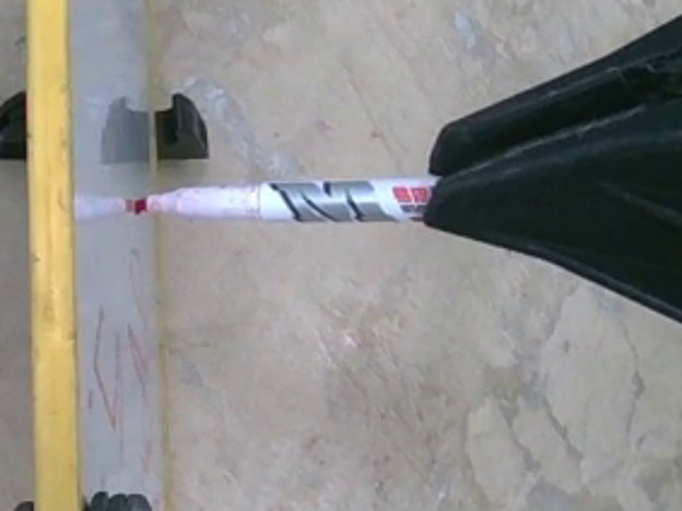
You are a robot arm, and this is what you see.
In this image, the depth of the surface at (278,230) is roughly 38 cm.
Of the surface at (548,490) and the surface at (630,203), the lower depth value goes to the surface at (630,203).
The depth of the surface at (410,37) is 43 cm.
